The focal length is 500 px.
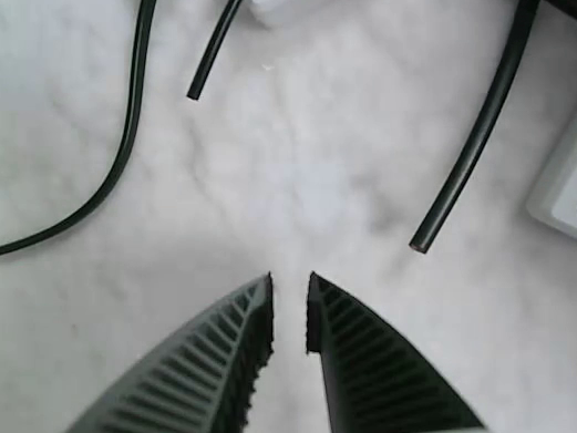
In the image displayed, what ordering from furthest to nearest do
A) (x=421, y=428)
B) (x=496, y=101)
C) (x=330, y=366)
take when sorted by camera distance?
(x=496, y=101) → (x=330, y=366) → (x=421, y=428)

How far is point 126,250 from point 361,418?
93 millimetres

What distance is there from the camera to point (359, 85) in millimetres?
137

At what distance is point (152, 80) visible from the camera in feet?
0.484

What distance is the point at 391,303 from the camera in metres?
0.142

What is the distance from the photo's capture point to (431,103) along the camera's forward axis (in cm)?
13.4

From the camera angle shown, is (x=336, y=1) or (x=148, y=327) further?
(x=148, y=327)

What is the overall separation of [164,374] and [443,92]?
0.320 ft

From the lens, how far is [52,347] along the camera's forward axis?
163 mm

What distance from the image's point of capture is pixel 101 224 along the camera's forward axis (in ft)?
0.510

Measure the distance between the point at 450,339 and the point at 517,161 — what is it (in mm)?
52

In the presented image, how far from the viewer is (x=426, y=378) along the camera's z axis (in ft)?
0.317

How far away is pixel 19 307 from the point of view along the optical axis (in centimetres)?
16.4

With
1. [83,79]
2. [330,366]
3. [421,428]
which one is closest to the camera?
[421,428]

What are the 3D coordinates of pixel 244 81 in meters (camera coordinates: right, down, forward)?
(-0.013, -0.038, 0.142)

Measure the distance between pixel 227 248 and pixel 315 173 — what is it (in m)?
0.034

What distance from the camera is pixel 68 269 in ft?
0.522

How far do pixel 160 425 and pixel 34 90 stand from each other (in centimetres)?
11.6

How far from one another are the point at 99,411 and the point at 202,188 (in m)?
0.073

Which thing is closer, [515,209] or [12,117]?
[515,209]

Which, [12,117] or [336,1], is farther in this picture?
[12,117]

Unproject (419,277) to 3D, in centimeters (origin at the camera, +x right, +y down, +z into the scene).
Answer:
(3.6, 1.7, 14.0)

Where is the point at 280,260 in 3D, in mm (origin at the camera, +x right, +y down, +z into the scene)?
(-2, 13, 146)
